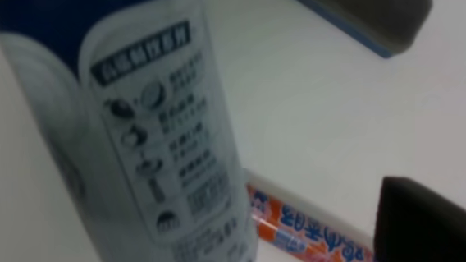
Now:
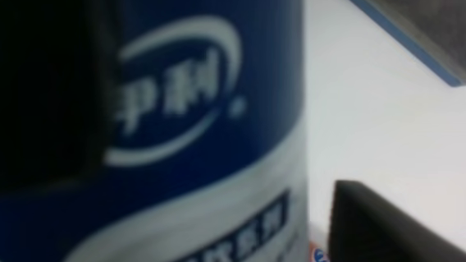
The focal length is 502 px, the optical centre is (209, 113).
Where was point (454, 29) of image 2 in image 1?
[376, 7]
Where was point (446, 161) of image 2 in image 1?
[385, 120]
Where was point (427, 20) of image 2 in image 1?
[352, 2]
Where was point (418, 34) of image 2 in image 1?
[347, 15]
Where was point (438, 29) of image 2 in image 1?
[363, 9]
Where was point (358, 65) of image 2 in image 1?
[301, 46]
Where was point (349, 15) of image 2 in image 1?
[289, 6]
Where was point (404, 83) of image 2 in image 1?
[342, 58]
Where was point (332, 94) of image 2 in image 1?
[282, 73]
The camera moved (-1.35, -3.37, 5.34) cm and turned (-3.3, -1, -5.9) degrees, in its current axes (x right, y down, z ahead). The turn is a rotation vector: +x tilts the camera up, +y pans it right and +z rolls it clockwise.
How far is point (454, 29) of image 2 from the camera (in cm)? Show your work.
Match in image 1: (376, 7)
Lens distortion: small
Without the rotation = (376, 7) rotated by (3.3, 1, 5.9) degrees = (400, -6)
Parallax in x = 400 − 454 = -54 px
Pixels from centre = 400 − 209 = 191 px
Depth = (focal length × move right − pixels from centre × move ahead) / parallax = (502 × (-1.35) − 191 × 5.34) / (-54) = (-677.7 − 1019.94) / (-54) = -1697.64 / (-54) = 31.4 cm
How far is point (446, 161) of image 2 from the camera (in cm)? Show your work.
Match in image 1: (385, 120)
Lens distortion: small
Without the rotation = (385, 120) rotated by (3.3, 1, 5.9) degrees = (395, 110)
Parallax in x = 395 − 446 = -51 px
Pixels from centre = 395 − 209 = 186 px
Depth = (focal length × move right − pixels from centre × move ahead) / parallax = (502 × (-1.35) − 186 × 5.34) / (-51) = (-677.7 − 993.24) / (-51) = -1670.94 / (-51) = 32.8 cm
